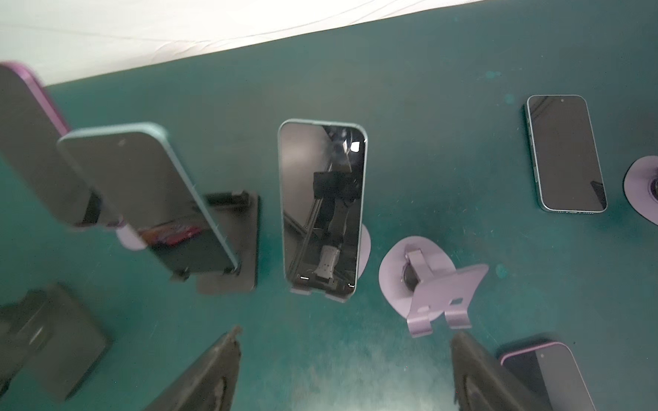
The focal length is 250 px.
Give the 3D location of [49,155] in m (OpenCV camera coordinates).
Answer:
(-0.246, -0.042, 0.240)

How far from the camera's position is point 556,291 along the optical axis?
255 millimetres

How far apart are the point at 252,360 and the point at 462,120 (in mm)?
374

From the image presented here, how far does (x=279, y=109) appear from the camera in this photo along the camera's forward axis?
14.50 inches

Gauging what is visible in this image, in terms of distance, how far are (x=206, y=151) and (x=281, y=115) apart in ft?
0.378

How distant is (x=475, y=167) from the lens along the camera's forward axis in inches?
12.00

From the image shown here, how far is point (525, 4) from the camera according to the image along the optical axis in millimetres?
365

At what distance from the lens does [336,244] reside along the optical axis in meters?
0.222

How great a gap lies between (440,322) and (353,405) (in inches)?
4.69

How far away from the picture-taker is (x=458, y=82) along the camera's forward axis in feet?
1.120

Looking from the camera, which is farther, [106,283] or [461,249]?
[106,283]

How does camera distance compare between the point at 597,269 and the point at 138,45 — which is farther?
the point at 138,45

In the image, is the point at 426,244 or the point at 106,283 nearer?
the point at 426,244

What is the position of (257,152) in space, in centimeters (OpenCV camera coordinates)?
(-9.7, -6.8, 35.3)

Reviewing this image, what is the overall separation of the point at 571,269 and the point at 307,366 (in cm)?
30.4

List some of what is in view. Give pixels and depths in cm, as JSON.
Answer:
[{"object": "teal-edged phone", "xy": [322, 203], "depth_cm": 21.2}]

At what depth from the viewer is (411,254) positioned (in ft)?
0.892

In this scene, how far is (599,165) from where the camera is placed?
0.277 metres
